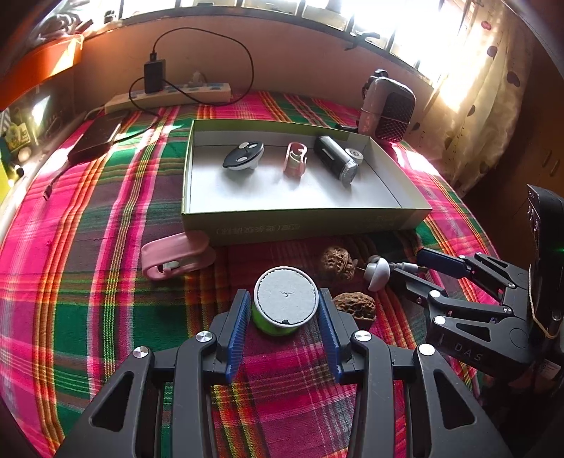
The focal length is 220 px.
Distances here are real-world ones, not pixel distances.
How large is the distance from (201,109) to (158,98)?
96 millimetres

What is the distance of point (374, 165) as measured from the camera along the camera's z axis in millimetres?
274

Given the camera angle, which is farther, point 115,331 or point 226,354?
point 115,331

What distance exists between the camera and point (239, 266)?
0.482ft

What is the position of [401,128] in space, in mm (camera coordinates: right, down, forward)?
(229, -213, 331)

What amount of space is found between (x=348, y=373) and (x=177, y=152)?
0.828 feet

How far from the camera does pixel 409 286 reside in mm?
141

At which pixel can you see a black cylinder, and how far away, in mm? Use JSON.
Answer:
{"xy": [335, 162], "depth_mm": 228}

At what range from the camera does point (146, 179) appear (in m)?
0.178

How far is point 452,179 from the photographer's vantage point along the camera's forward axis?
2.071 ft

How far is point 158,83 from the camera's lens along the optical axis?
0.279 meters

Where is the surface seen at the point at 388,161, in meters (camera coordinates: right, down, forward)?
(0.139, -0.102, 0.248)

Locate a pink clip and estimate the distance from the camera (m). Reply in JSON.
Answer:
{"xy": [178, 255], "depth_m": 0.117}

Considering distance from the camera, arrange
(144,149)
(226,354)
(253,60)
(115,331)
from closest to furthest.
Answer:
(226,354) < (115,331) < (144,149) < (253,60)

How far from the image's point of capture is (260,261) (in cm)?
15.3

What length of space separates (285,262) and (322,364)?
0.076 metres

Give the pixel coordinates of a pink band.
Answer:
(295, 159)

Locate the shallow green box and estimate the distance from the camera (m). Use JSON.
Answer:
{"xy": [303, 226], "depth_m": 0.158}

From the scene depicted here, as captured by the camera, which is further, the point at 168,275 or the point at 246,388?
the point at 168,275

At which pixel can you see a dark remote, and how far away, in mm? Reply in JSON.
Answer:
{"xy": [245, 155], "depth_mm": 197}

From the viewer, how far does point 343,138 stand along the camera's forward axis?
0.266 meters

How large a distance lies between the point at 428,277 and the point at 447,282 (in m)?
0.035
